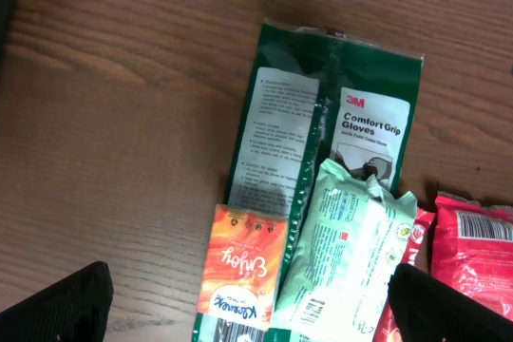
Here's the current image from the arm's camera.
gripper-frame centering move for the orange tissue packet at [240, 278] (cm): 0.5 to the left; 8.0 down
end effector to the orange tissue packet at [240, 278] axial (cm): 8.0
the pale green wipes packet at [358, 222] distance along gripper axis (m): 0.107
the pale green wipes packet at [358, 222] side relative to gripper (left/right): right
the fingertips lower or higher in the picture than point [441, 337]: higher
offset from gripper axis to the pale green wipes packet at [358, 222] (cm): 7.7 to the right; 5.4 down
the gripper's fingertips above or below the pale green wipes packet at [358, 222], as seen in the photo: below
